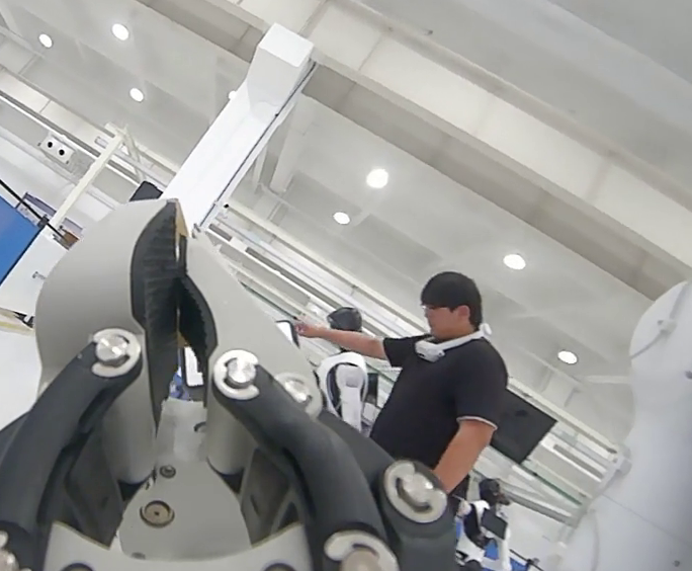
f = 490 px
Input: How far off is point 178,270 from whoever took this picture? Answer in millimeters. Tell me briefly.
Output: The depth of point 178,270 is 132 mm.
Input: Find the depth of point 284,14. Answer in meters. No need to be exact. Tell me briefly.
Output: The z-distance from the camera to point 284,14 is 5.15 m.
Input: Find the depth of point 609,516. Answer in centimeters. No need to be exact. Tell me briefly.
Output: The distance between the lens and point 609,516 is 51 cm.
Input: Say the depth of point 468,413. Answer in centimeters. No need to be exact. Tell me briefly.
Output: The range from the camera to point 468,413 is 158 cm.
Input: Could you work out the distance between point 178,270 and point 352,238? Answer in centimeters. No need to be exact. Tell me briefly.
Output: The vector from point 178,270 to point 352,238 has a length of 777 cm.
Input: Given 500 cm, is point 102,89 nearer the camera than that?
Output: No.
